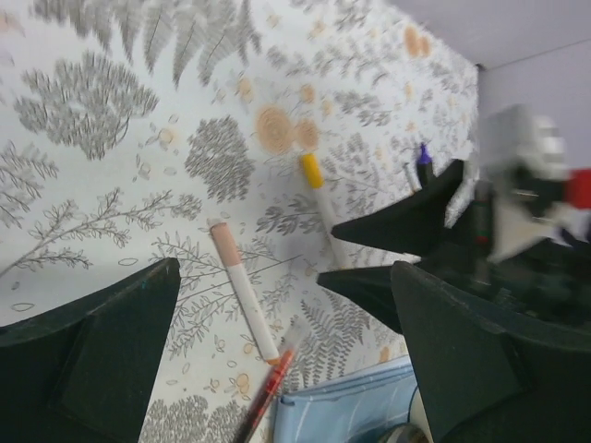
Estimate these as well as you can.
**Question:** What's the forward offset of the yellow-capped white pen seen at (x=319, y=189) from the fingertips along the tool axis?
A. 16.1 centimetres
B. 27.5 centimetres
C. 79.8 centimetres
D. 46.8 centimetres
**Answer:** A

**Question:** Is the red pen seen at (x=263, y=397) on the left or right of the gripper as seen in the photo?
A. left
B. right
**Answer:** A

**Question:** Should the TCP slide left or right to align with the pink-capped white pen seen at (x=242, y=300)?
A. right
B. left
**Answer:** B

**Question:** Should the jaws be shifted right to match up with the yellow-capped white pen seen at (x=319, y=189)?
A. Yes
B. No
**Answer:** A

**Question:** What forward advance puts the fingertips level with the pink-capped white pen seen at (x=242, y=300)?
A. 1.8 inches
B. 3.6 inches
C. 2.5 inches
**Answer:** A

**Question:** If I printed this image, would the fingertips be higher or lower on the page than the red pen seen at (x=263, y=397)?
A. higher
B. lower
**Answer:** A

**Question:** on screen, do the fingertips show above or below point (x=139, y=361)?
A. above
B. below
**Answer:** A

